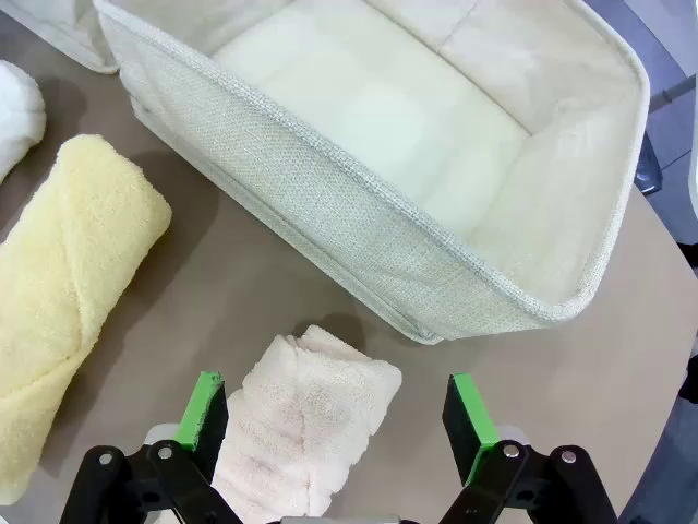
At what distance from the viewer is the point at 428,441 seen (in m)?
0.249

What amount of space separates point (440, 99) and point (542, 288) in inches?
7.17

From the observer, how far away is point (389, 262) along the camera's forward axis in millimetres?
170

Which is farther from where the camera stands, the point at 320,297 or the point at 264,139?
the point at 320,297

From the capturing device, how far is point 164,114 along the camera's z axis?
0.587 ft

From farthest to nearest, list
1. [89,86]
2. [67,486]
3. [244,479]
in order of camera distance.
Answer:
[89,86]
[67,486]
[244,479]

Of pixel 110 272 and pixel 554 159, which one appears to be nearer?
pixel 110 272

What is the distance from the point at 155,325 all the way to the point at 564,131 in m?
0.307

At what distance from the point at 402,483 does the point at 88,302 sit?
0.734ft

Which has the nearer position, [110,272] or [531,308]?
[531,308]

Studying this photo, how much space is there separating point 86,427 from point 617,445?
1.423ft

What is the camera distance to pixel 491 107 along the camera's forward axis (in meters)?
0.290

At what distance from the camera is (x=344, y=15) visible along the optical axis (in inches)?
10.78

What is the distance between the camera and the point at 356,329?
24.7 centimetres

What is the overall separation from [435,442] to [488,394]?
5.0 cm

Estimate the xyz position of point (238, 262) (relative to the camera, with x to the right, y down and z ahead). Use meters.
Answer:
(-0.069, -0.004, 0.238)

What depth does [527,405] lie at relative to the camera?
267mm

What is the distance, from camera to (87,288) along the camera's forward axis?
168mm

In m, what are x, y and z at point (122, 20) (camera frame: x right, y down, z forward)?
(-0.094, -0.102, 0.120)

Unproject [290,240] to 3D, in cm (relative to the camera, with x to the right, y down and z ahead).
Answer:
(-3.7, -1.8, 24.1)

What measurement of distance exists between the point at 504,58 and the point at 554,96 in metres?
0.048

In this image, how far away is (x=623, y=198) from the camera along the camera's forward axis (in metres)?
0.152

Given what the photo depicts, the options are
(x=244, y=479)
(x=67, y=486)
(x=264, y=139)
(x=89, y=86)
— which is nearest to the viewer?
(x=264, y=139)
